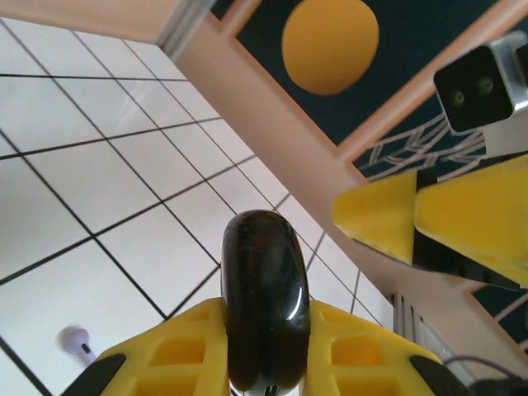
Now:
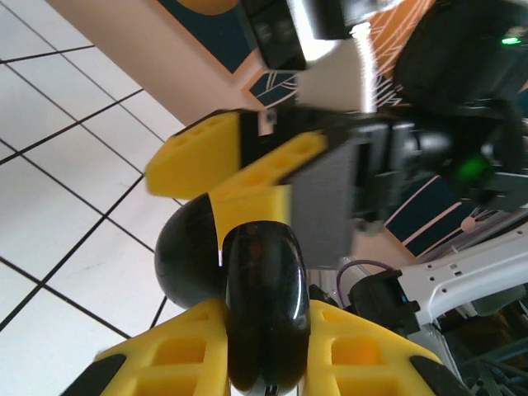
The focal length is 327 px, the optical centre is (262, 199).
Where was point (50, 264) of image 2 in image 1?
[173, 301]
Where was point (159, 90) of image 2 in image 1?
[268, 157]
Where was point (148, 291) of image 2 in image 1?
hidden
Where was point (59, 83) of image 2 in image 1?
[194, 147]
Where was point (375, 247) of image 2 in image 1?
[483, 345]
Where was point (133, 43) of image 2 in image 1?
[251, 116]
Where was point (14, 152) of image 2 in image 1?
[158, 200]
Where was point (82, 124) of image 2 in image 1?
[208, 182]
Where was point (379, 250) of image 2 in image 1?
[488, 349]
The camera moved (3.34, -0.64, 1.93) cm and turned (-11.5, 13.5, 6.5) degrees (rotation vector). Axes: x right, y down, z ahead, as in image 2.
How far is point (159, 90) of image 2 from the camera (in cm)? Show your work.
Match in image 1: (268, 157)
Lens distortion: small
Without the rotation = (268, 157) rotated by (11.5, -13.5, -6.5) degrees = (179, 89)
Parallax in x = 179 − 159 = 20 px
Pixels from centre = 179 − 262 = -83 px
Depth = (focal length × move right − pixels from centre × move ahead) ÷ parallax = (327 × 3.34 − (-83) × 1.93) ÷ 20 = (1092.18 − (-160.19)) ÷ 20 = 1252.37 ÷ 20 = 62.6 cm
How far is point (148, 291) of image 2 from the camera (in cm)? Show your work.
Match in image 1: hidden, so can't triangulate
Estimated depth ≈ 32.9 cm
